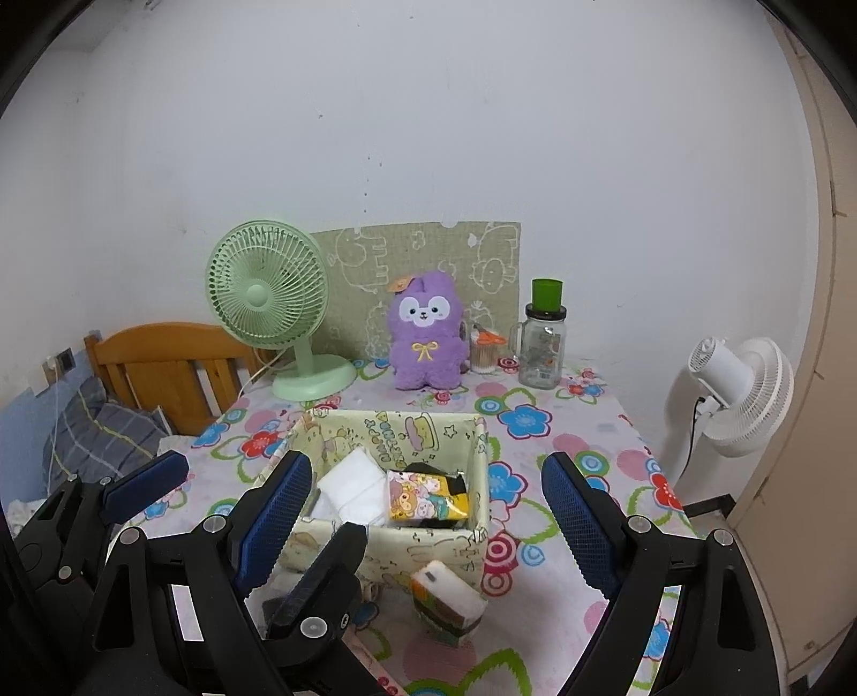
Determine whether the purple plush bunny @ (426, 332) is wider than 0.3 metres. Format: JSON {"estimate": false}
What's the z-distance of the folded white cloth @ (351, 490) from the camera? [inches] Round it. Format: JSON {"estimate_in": 12}
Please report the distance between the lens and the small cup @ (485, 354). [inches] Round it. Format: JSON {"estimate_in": 24}
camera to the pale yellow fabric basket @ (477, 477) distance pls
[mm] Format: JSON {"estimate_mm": 262}
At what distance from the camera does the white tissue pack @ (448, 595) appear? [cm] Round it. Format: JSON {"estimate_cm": 18}
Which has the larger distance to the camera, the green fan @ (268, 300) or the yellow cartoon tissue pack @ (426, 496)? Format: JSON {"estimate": "green fan"}
